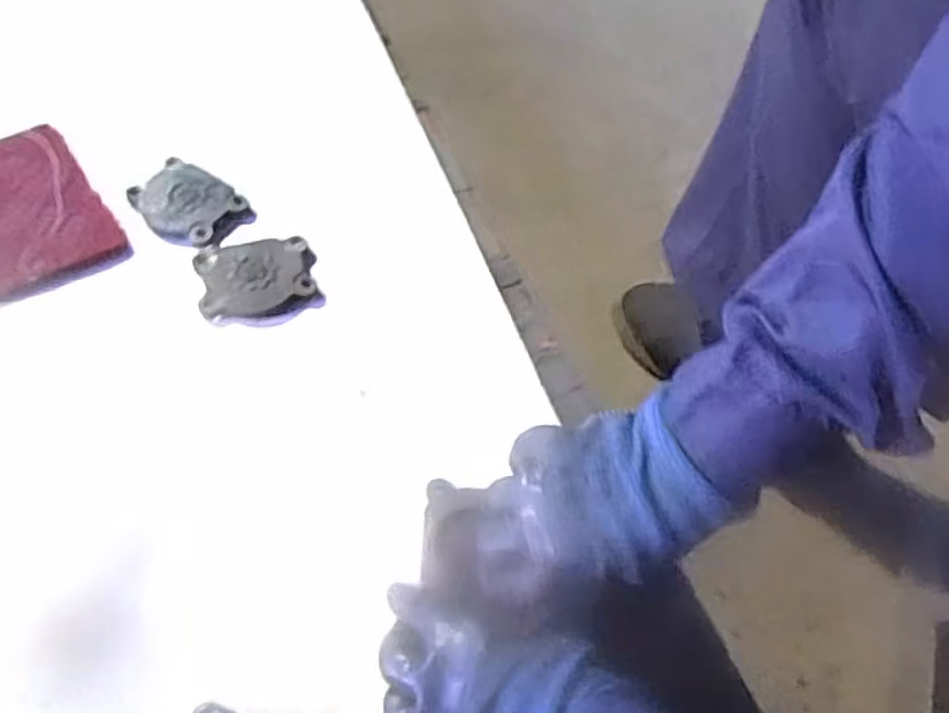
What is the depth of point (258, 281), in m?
0.57
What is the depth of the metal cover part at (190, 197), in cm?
62.1
